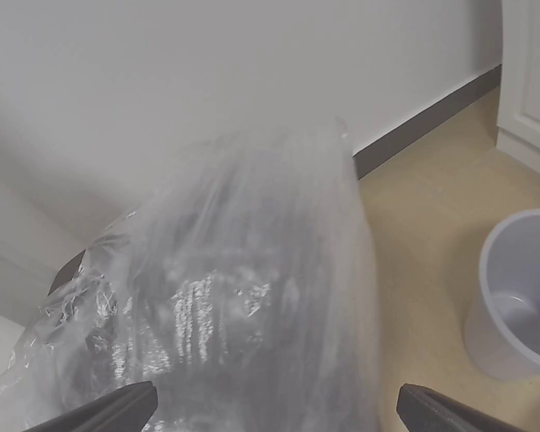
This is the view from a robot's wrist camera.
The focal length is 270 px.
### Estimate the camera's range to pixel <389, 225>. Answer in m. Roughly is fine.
0.66 m

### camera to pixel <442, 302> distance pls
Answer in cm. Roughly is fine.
48 cm

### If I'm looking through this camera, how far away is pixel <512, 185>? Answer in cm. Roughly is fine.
57 cm

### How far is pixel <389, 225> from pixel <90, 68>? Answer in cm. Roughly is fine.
73 cm

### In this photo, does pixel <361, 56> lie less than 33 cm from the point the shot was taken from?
no

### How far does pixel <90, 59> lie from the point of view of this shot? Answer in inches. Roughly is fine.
15 in

